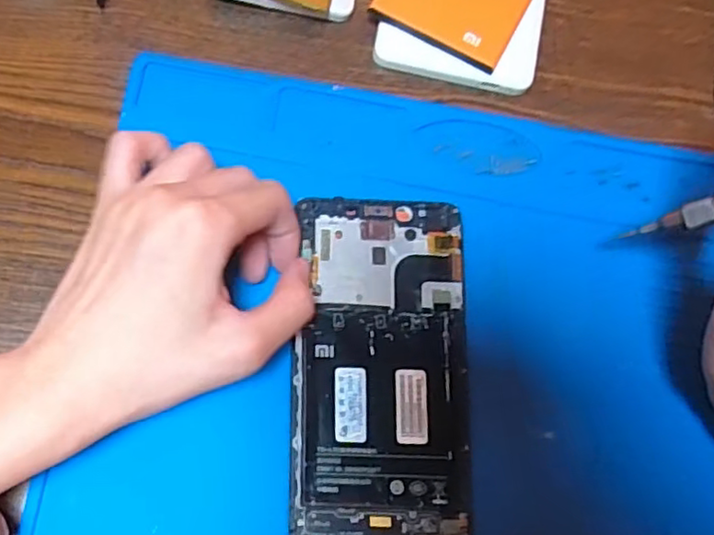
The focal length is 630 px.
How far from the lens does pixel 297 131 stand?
0.977 feet

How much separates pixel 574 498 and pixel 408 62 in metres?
0.207

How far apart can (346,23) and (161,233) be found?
0.163m

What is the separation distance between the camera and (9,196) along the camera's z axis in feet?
0.864

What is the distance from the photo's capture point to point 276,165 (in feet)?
0.954

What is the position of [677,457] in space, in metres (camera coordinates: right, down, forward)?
(0.130, 0.081, 0.288)

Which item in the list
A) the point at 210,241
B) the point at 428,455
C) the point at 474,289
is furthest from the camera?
the point at 474,289

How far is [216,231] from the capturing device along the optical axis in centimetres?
21.5

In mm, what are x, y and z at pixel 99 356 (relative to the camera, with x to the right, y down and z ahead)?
(-90, 31, 205)

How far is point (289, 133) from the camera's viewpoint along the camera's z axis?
0.973ft

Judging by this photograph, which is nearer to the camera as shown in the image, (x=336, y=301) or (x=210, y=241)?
(x=210, y=241)

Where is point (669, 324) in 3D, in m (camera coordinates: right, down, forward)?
(0.132, 0.027, 0.306)

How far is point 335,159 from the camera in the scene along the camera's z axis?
298 millimetres

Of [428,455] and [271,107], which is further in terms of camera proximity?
[271,107]

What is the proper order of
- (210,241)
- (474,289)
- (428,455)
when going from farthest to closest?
(474,289), (428,455), (210,241)

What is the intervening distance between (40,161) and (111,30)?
74mm

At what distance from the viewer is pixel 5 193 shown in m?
0.263

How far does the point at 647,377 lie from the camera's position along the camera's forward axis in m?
0.297

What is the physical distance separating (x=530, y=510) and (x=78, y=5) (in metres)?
0.307

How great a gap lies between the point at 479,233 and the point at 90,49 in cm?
20.0

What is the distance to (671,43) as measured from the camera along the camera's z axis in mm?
353

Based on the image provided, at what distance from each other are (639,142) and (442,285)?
0.408 feet
